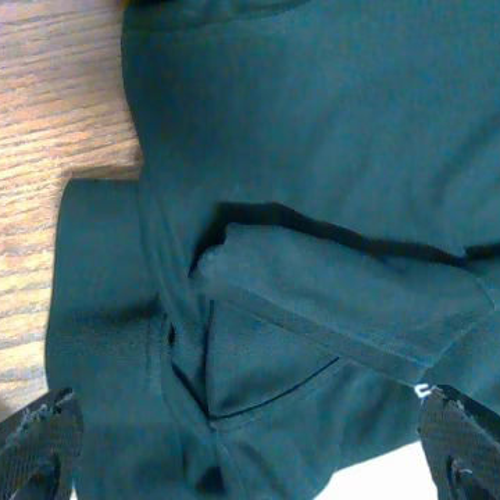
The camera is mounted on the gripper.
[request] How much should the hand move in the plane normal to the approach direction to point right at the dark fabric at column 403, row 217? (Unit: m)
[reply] right by 0.095, then down by 0.035
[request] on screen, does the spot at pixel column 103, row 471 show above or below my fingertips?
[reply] below
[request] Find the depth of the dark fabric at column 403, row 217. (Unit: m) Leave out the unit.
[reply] 0.286
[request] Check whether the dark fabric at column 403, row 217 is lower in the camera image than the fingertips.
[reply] no
